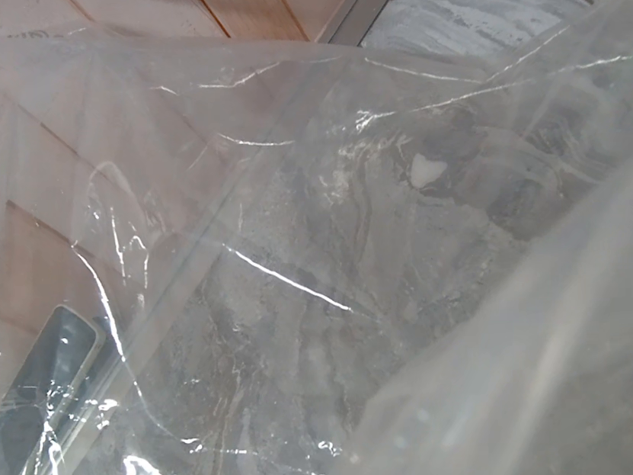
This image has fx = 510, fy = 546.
Question: Could you check which is nearer to the camera, the surface at (x=180, y=30) or the surface at (x=435, y=190)?
Answer: The surface at (x=435, y=190) is nearer.

Question: What's the depth to the surface at (x=279, y=442)?
Answer: Maybe 22.5 cm.

Question: How far is it from the surface at (x=343, y=310) over to the surface at (x=279, y=442)?
Answer: Roughly 6.4 cm.

Question: I'd like to know the distance between the surface at (x=441, y=171) and the surface at (x=147, y=474).
Answer: My estimate is 20.5 cm.

